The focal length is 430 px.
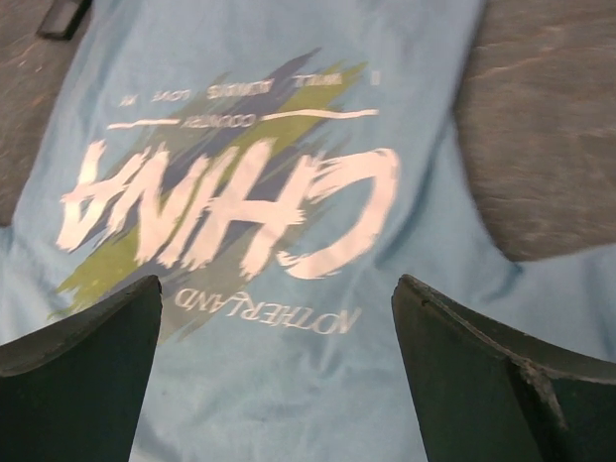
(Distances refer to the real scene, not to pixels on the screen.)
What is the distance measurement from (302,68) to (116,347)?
303 millimetres

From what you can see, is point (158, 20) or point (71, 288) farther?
point (158, 20)

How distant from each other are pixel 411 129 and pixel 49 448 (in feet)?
0.882

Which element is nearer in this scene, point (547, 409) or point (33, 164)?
point (547, 409)

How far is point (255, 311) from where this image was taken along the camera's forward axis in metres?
0.296

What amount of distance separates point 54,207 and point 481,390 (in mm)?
446

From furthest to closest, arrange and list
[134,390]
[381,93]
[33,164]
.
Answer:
[33,164] → [381,93] → [134,390]

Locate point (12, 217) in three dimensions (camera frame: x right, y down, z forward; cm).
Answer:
(-32.3, -1.5, 44.6)

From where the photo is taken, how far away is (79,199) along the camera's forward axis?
1.337 ft

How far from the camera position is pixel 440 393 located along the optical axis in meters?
0.106

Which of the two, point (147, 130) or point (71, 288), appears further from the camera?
point (147, 130)

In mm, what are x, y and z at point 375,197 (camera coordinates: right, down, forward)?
(44, -22, 287)

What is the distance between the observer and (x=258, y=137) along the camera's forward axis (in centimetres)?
34.9

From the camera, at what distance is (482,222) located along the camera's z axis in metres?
0.264

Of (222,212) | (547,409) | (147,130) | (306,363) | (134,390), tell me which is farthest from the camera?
(147,130)

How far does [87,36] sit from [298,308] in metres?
0.437

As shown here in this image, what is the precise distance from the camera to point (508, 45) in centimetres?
29.8

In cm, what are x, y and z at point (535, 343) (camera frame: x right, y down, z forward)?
(4.6, 2.3, 9.0)

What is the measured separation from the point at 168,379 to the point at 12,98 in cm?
46.2

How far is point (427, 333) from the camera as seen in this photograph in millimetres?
116

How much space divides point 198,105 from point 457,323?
0.347 metres

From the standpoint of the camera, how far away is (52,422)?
7.4cm

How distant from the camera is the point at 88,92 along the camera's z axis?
1.508 feet
